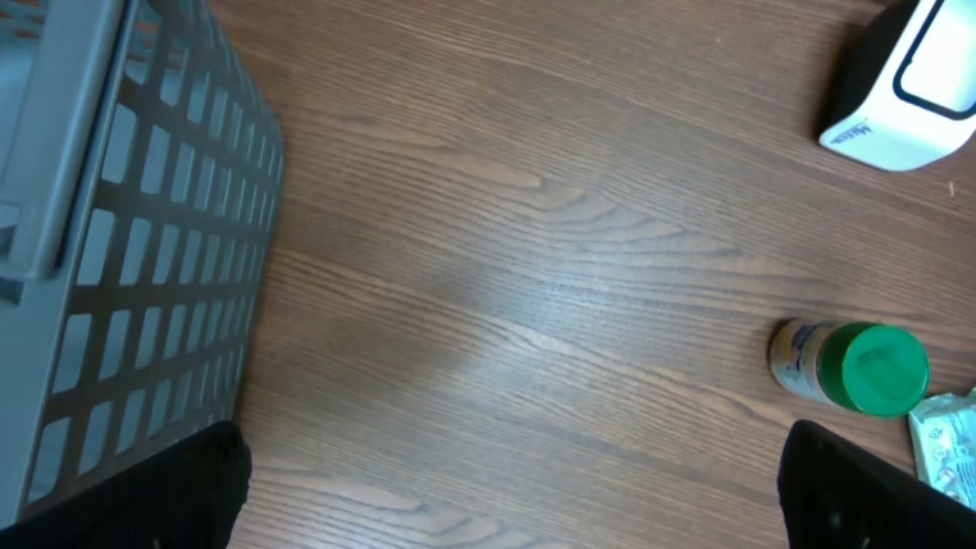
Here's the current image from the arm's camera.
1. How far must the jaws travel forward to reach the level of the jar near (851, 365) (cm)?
Approximately 21.1 cm.
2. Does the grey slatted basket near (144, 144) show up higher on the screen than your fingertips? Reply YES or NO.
YES.
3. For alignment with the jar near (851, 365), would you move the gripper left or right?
Right.
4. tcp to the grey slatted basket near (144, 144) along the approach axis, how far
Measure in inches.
Approximately 4.1 in.
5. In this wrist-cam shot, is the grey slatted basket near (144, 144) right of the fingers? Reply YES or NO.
NO.
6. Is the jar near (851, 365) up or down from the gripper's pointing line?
Down.
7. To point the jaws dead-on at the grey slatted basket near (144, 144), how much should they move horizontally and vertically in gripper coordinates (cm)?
Left 12.1 cm, up 3.8 cm.
